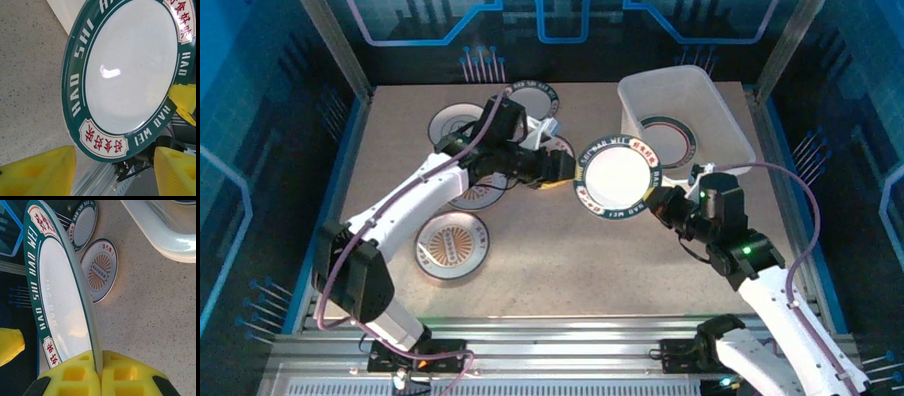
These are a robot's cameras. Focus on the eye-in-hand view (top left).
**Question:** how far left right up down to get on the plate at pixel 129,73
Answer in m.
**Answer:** 0.014 right / 0.018 up

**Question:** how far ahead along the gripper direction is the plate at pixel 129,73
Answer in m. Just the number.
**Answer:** 0.086

